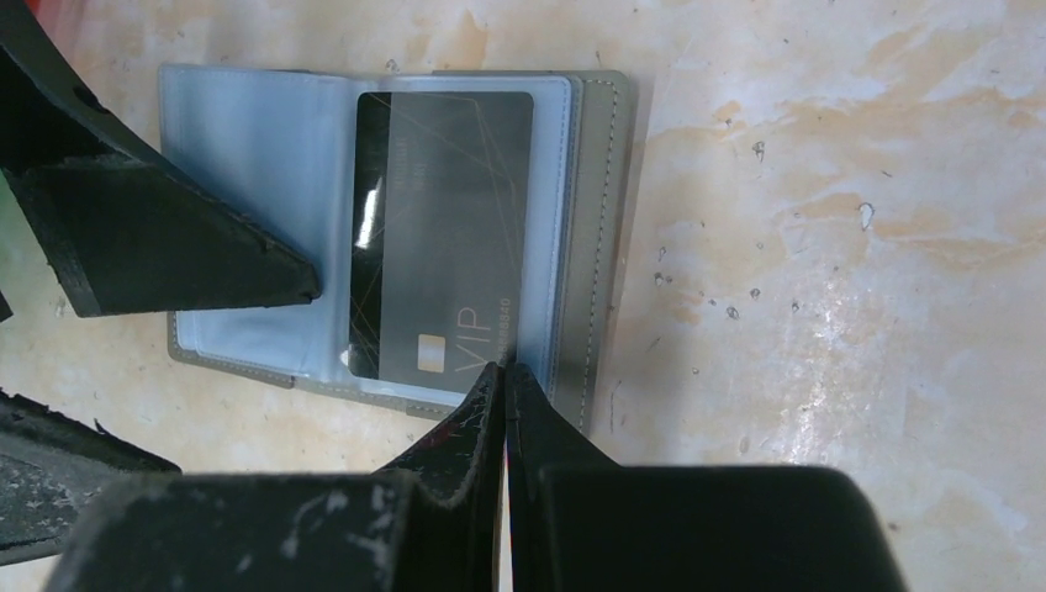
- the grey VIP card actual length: 3.3 inches
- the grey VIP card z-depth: 5.9 inches
